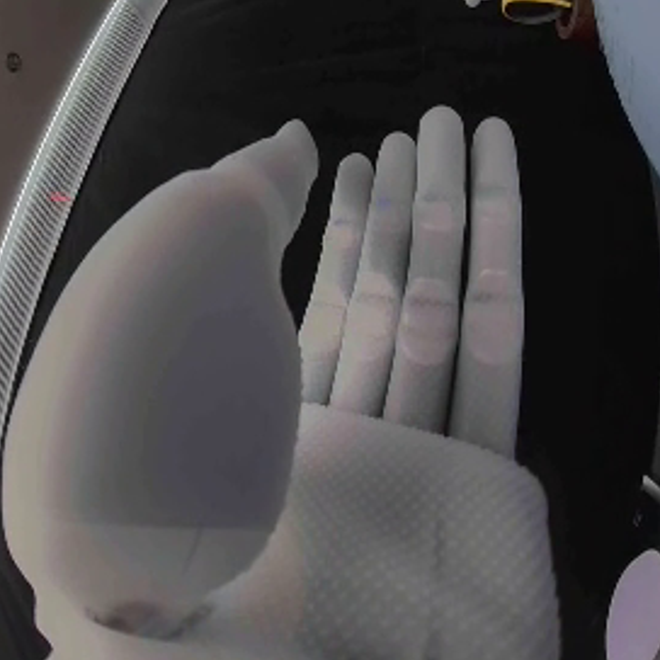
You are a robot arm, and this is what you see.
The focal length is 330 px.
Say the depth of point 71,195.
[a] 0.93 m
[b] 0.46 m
[a]
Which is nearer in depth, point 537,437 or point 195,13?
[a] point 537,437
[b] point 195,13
[a]
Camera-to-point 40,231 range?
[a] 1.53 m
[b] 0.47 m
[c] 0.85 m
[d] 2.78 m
[c]
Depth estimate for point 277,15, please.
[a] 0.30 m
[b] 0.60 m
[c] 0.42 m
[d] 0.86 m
[d]
